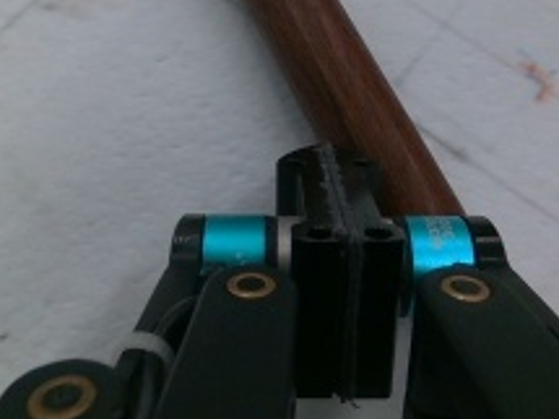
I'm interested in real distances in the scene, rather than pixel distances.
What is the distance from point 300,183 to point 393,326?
2.5cm

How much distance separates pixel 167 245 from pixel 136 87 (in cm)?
3.6

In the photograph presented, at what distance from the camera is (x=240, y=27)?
125mm

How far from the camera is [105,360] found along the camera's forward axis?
0.104 m

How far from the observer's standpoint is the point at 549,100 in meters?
0.123

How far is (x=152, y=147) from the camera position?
0.116 m

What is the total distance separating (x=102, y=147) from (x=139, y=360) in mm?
64

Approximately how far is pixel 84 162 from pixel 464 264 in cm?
7.7

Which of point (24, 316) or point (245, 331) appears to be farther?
point (24, 316)

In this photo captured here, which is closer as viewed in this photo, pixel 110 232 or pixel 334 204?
pixel 334 204

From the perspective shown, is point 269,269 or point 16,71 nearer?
point 269,269

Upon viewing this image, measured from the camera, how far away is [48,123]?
11.6 centimetres

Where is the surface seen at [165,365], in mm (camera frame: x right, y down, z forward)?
(-13, 17, 63)

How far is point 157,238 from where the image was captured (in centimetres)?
11.1

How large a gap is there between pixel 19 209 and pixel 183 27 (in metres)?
0.053

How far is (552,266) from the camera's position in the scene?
113 millimetres

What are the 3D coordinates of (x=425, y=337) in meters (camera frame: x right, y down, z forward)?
(0.017, 0.015, 0.068)

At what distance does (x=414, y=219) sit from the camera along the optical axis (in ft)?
0.265

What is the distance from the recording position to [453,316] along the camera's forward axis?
0.064m

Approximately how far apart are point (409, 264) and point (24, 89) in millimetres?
89

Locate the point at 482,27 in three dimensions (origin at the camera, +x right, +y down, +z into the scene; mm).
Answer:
(47, -42, 128)
